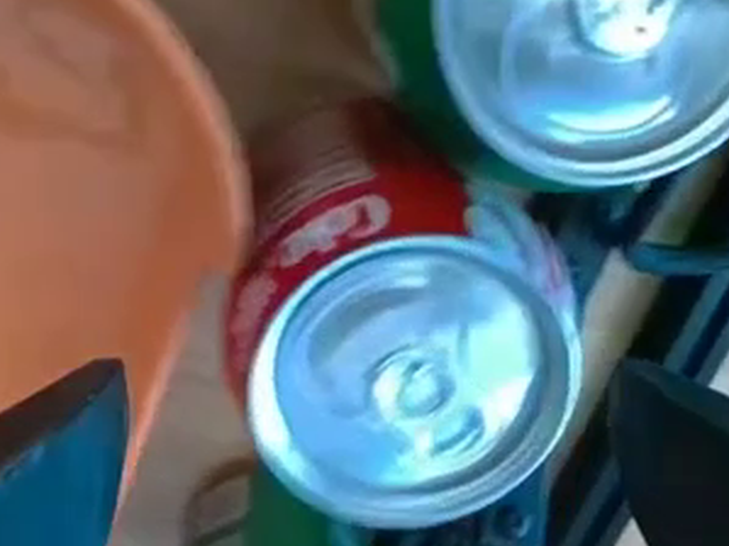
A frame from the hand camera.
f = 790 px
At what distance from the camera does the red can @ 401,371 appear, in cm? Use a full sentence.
The red can @ 401,371 has a depth from the camera of 13.8 centimetres.

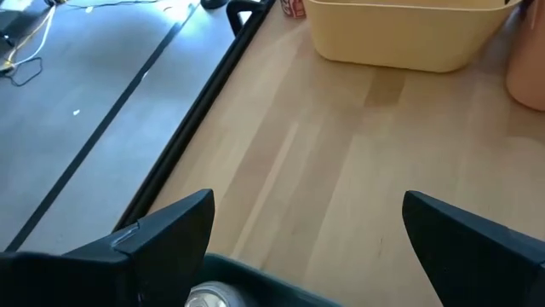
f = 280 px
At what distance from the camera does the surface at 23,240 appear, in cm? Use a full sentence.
The surface at 23,240 has a depth from the camera of 153.9 centimetres.

